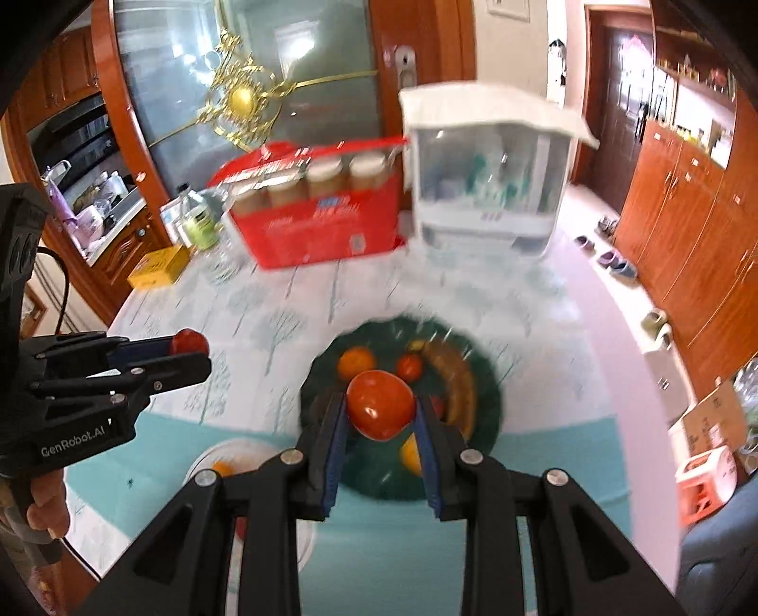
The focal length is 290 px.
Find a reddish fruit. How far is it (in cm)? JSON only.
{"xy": [380, 403], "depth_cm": 10.6}
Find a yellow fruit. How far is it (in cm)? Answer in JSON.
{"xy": [409, 452], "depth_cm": 27.1}
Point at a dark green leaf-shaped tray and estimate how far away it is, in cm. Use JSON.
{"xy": [374, 471], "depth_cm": 29.1}
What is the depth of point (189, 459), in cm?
31.4
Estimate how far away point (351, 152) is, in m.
0.383
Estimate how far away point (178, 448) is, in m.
0.324
